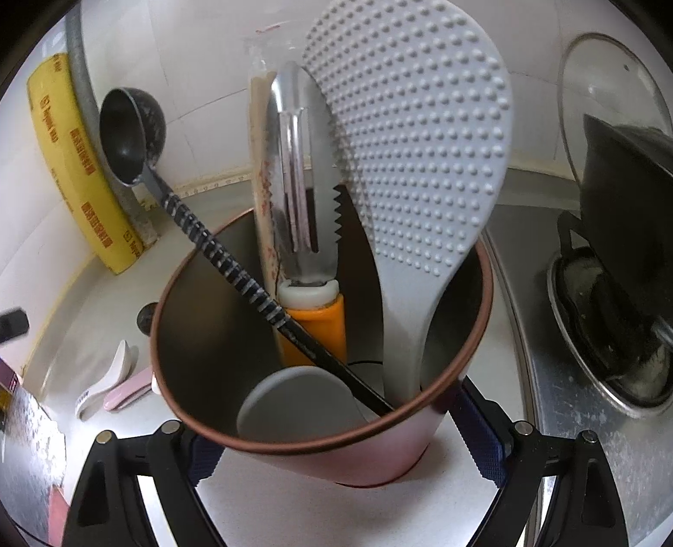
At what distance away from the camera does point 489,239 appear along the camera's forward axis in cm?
24.5

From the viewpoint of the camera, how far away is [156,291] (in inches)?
12.16

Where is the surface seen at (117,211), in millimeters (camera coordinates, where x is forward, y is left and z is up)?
(374, 412, 128)

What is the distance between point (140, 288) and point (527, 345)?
0.470 metres

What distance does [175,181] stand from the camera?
1.536ft

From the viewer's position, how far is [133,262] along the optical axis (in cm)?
39.5

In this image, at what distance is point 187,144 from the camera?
0.406 m

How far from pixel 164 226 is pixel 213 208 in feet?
0.422

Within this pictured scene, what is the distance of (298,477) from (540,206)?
382 millimetres

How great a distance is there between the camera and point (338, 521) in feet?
0.374

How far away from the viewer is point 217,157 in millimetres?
423

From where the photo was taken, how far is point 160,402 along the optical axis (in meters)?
0.186

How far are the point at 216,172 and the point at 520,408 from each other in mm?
544

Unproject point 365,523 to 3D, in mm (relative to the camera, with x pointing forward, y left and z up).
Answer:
(111, -18, -151)

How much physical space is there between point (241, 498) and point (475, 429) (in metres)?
0.160

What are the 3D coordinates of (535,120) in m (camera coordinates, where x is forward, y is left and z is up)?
(0.265, -0.286, 0.231)

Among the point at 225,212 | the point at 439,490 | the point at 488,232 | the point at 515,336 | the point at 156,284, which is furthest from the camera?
the point at 225,212

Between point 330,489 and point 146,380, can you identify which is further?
point 146,380

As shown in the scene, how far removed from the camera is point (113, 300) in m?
0.325

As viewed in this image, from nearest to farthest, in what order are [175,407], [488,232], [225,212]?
[175,407] < [488,232] < [225,212]

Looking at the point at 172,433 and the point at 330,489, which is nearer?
the point at 172,433

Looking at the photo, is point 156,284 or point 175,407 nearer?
point 175,407

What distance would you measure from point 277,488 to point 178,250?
36.6cm
